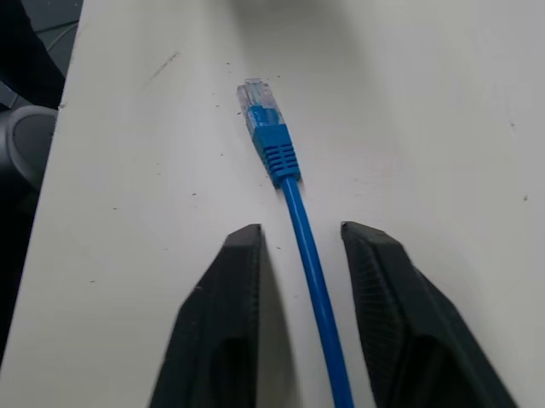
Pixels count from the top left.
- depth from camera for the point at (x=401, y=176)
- 0.116 m
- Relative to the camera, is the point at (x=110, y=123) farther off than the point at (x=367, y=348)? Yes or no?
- yes
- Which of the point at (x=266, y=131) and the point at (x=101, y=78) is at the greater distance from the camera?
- the point at (x=101, y=78)
